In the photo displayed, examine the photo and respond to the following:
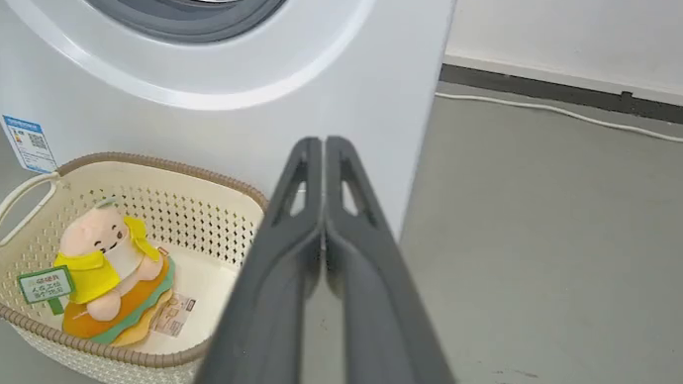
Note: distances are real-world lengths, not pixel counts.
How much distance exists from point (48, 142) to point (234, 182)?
314mm

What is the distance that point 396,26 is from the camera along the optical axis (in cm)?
42.7

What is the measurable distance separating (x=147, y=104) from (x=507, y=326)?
0.541 metres

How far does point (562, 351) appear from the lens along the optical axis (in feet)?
2.143

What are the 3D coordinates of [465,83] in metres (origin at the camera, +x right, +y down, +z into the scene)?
(0.267, -0.235, 1.038)

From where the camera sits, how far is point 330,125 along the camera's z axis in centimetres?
52.2

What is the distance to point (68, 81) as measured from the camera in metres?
0.581

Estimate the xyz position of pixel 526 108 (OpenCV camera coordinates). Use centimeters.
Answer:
(38.3, -17.6, 101.4)

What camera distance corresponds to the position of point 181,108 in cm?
56.3

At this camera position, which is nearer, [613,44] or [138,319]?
[138,319]

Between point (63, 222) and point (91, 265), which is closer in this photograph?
point (91, 265)

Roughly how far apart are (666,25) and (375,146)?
2.278 feet

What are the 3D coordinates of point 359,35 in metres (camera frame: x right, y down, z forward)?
(0.017, -0.148, 0.440)

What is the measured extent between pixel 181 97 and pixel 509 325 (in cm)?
51.3

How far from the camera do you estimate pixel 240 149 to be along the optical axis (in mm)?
588

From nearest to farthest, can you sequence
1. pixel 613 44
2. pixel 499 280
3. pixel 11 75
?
pixel 11 75 < pixel 499 280 < pixel 613 44

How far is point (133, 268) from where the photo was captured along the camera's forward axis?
0.559 m

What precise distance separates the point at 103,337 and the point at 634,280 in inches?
28.03

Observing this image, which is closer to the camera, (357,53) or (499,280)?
(357,53)

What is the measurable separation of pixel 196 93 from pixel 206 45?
6.8 cm

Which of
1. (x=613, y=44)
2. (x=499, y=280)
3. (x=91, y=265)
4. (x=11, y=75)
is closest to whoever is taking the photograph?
(x=91, y=265)

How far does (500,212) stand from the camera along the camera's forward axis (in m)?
0.810

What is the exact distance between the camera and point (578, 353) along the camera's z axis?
2.135 ft
